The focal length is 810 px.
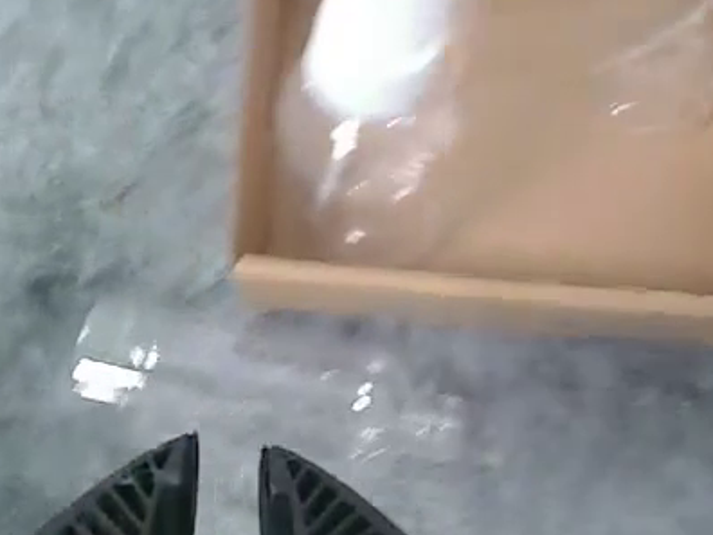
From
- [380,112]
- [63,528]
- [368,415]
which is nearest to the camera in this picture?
[63,528]

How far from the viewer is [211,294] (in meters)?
0.260

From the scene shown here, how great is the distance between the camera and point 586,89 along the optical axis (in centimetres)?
27.1

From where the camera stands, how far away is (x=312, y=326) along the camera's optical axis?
25.8 centimetres

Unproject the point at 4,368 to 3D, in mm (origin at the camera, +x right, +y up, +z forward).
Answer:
(-115, -33, 256)

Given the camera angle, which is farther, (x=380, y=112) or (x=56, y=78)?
(x=56, y=78)

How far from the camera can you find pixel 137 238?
26.6 cm

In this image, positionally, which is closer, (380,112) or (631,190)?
(380,112)

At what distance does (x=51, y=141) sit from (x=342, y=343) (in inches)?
4.80

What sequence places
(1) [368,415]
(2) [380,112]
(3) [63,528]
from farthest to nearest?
(1) [368,415] → (2) [380,112] → (3) [63,528]

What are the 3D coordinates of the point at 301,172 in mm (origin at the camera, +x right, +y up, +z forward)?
(-18, 31, 267)

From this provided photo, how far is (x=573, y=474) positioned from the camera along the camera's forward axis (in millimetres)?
245

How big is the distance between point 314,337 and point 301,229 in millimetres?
35

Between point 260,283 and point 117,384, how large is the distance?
0.245ft

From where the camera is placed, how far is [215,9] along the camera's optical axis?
11.29 inches

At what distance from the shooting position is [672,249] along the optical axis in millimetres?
259

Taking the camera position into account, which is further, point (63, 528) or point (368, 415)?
point (368, 415)

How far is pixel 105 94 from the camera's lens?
0.916 ft

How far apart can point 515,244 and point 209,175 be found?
10.2 centimetres

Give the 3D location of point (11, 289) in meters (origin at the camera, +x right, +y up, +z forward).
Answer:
(-0.114, -0.007, 0.262)

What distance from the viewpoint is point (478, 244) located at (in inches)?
10.24

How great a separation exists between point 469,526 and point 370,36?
15.4 centimetres
